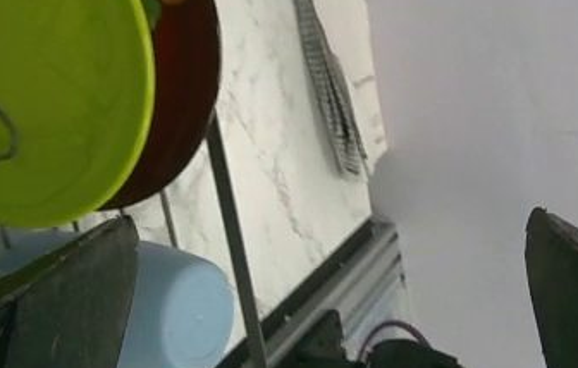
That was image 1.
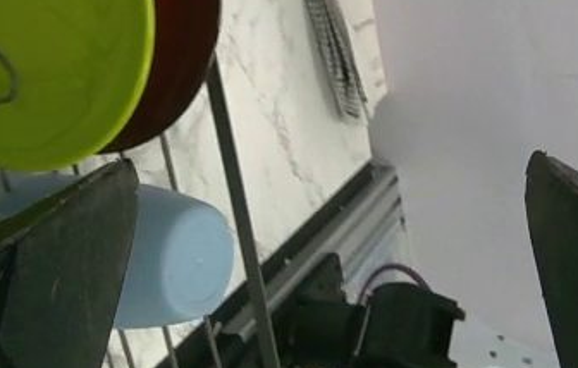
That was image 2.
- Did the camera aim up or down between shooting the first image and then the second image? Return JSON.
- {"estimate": "down"}
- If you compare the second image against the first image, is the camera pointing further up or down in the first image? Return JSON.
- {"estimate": "up"}
